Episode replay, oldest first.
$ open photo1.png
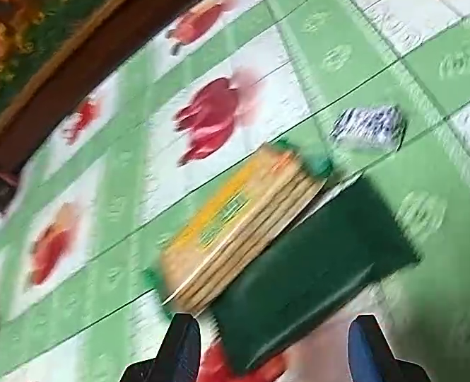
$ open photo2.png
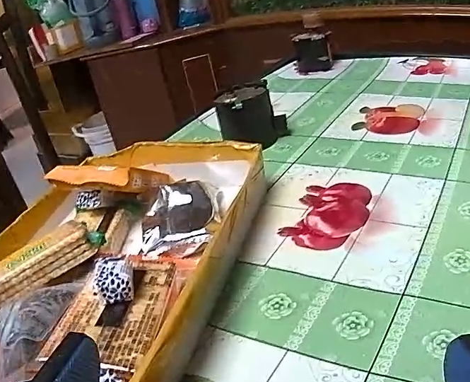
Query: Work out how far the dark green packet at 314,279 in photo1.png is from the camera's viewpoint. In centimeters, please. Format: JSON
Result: {"estimate_cm": 17.5}
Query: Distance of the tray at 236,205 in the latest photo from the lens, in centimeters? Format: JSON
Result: {"estimate_cm": 28.3}
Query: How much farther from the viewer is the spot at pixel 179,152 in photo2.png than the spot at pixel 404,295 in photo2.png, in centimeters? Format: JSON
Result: {"estimate_cm": 14.3}
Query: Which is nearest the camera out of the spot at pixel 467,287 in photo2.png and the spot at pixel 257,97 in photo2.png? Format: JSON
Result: {"estimate": "spot at pixel 467,287 in photo2.png"}
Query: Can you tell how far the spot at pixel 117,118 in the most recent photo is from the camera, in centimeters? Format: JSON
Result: {"estimate_cm": 177.9}
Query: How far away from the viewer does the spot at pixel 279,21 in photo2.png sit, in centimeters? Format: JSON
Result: {"estimate_cm": 134.5}
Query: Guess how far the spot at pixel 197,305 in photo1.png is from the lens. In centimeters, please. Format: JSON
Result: {"estimate_cm": 19.8}
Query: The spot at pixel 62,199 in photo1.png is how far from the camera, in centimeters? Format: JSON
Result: {"estimate_cm": 43.2}
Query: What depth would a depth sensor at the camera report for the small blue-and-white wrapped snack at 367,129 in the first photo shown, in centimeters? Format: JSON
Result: {"estimate_cm": 19.4}
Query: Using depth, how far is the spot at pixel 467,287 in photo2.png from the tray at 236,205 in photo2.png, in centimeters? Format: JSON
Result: {"estimate_cm": 15.4}
